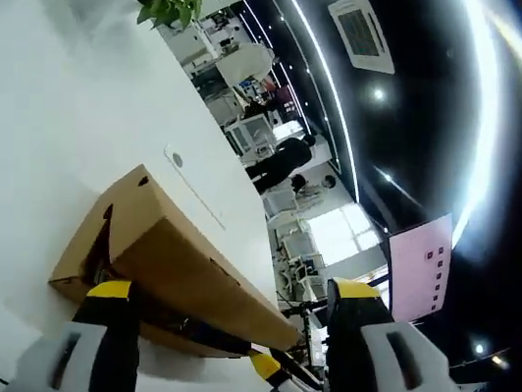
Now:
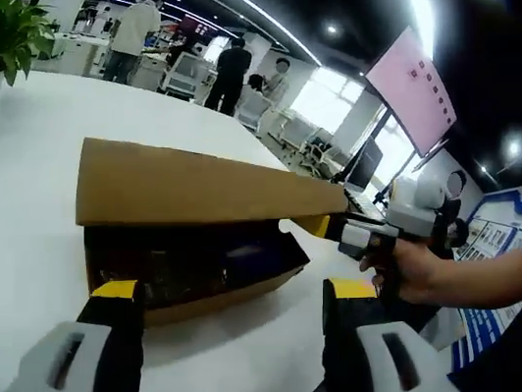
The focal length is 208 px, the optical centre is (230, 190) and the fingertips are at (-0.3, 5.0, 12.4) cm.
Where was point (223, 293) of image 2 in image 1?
[173, 333]
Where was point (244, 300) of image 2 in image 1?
[176, 348]
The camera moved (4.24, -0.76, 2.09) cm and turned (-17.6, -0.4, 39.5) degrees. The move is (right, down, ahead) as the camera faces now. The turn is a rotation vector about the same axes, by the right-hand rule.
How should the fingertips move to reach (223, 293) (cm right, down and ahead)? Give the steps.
Match in image 1: (173, 333)
Lens distortion: too large to triangulate
Depth ≈ 18.5 cm
Right of the camera ≈ -0.7 cm
Down from the camera ≈ 9.9 cm
Offset = (right, down, depth) − fingertips = (-0.7, 9.9, 18.5) − (-0.3, 5.0, 12.4) = (-0.4, 4.9, 6.1) cm
Between the fingers? no
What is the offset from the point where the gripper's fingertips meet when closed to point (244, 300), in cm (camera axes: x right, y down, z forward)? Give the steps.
Match in image 1: (176, 348)
Lens distortion: too large to triangulate
Depth ≈ 27.4 cm
Right of the camera ≈ 2.2 cm
Down from the camera ≈ 16.0 cm
Offset = (right, down, depth) − fingertips = (2.2, 16.0, 27.4) − (-0.3, 5.0, 12.4) = (2.5, 11.0, 15.0) cm
Between the fingers? no
